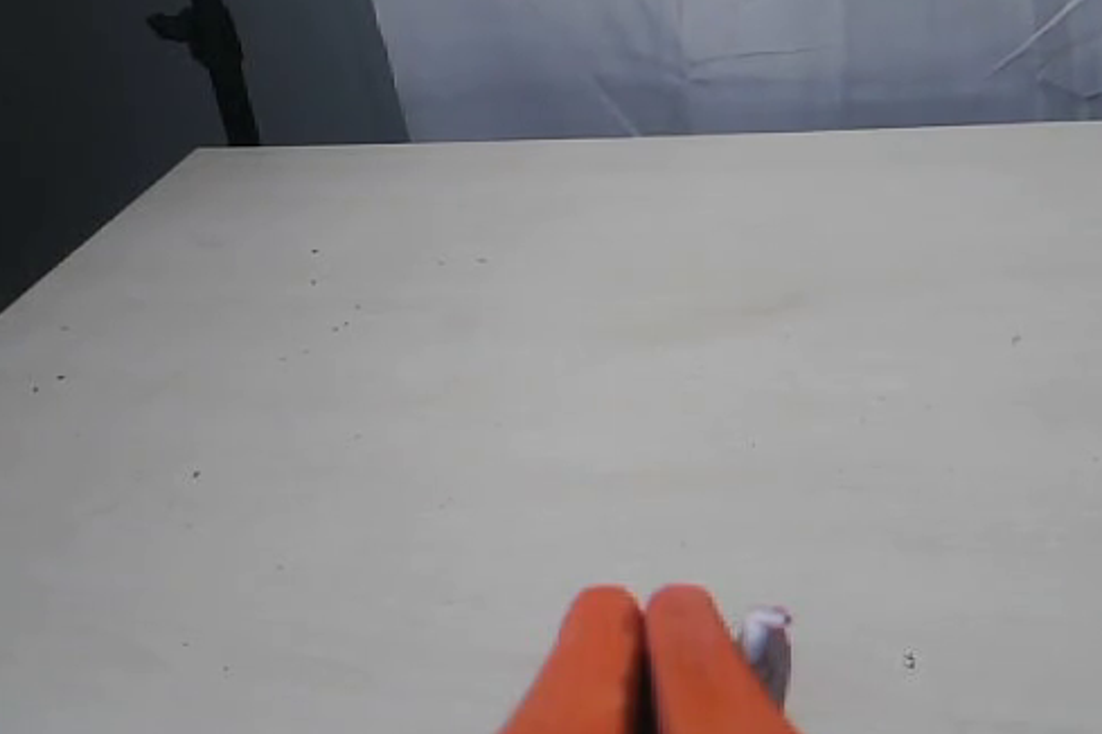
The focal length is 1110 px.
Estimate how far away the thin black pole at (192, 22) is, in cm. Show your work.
True span ≈ 5.1 cm
Endpoints: (156, 34), (229, 12)
Apparent span = √((229 - 156)² + (34 - 12)²) = 76 px
Distance = focal length · true span / apparent span = 1110 · 5.1 / 76 = 74.5 cm
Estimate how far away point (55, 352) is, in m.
0.518
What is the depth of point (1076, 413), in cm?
41.4
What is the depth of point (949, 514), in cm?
37.5
